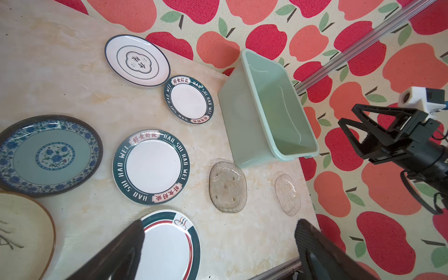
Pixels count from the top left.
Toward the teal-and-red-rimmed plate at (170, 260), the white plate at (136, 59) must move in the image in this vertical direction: down.
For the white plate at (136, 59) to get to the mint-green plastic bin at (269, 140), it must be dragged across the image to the right.
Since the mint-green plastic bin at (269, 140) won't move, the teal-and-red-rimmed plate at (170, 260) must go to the right in the image to meet it.
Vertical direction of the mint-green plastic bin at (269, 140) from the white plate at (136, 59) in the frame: down
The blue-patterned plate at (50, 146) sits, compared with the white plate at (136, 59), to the left in the photo.
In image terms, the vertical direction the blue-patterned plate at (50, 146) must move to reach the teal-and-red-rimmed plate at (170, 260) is down.
